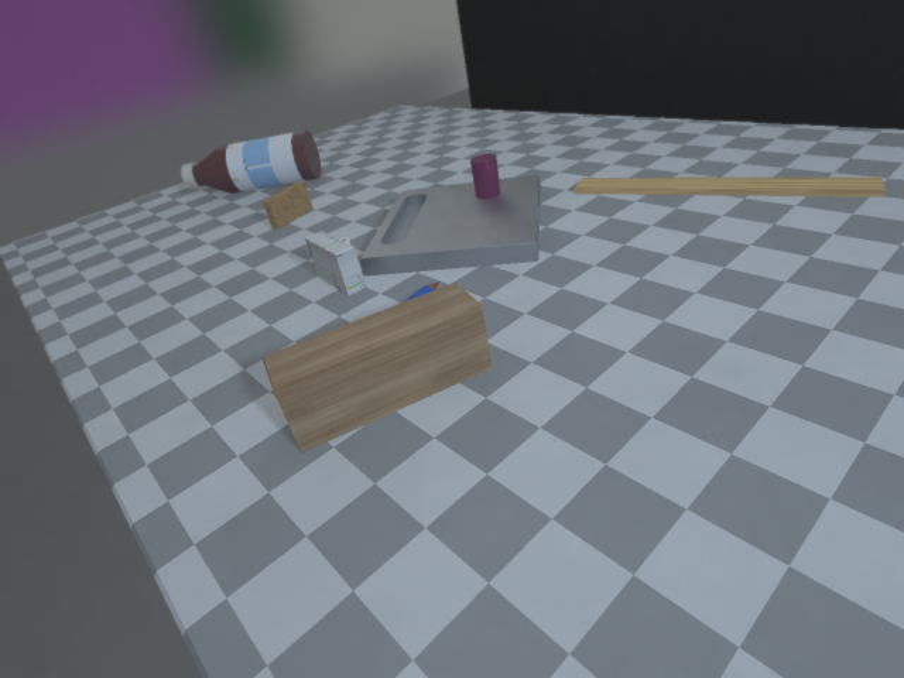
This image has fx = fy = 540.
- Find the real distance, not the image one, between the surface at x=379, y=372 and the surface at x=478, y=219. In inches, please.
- 8.3 inches
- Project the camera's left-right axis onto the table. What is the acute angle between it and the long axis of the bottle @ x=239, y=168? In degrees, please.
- 0°
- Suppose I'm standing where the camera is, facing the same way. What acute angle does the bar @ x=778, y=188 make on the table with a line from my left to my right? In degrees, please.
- 28°
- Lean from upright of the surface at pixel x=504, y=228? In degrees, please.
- 90°
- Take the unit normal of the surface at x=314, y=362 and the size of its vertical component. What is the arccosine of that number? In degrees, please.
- 1°
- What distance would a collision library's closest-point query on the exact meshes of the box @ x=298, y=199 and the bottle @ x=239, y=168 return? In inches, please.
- 3.2 inches
